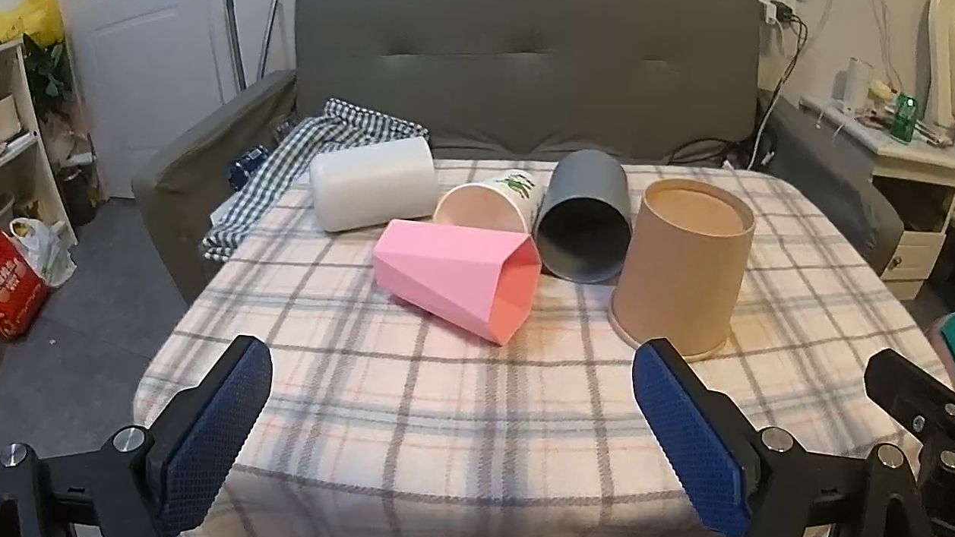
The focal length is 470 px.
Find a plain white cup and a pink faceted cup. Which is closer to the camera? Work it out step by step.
Plain white cup: at (374, 182), depth ≈ 37.0 cm
Pink faceted cup: at (457, 281), depth ≈ 26.2 cm
Comparison: 26.2 < 37.0
Closer: pink faceted cup
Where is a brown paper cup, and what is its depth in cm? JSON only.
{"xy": [685, 270], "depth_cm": 23.1}
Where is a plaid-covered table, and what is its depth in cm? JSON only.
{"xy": [438, 421], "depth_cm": 22.7}
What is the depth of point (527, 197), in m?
0.321
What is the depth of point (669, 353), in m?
0.098
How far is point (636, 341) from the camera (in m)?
0.266
